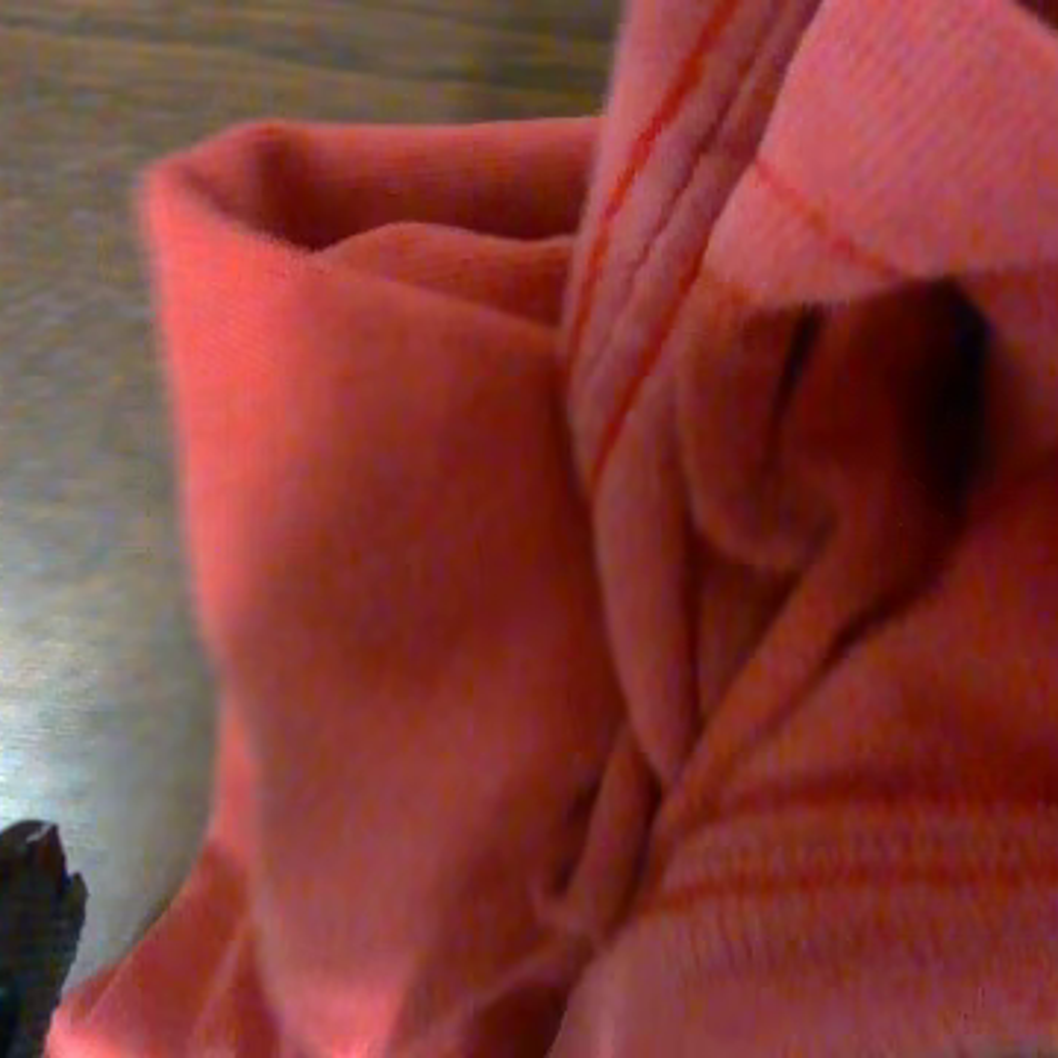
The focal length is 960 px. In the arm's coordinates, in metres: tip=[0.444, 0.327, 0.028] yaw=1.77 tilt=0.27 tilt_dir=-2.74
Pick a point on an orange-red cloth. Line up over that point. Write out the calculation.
Orange-red cloth: pixel (797, 421)
Spot straight below the gripper: (462, 876)
Offset right in the image ≈ 0.026 m
Offset up in the image ≈ 0.046 m
Image right, in the arm's axes = (cos(yaw), sin(yaw)) = (cos(1.77), sin(1.77)) = (-0.198, 0.980)
Image up, in the arm's axes = (-sin(yaw), cos(yaw)) = (-0.980, -0.198)
Move = offset right × image right + offset up × image up = 0.026 × (-0.198, 0.980) + 0.046 × (-0.980, -0.198) = (-0.050, 0.016) m
Goal = tip + move = (0.444, 0.327) + (-0.050, 0.016) = (0.394, 0.343) m
Length of the move = √((-0.050)² + 0.016²) = 0.052 m
Already lined up (within 0.02 m)? 0.052 ≥ 0.02, so no
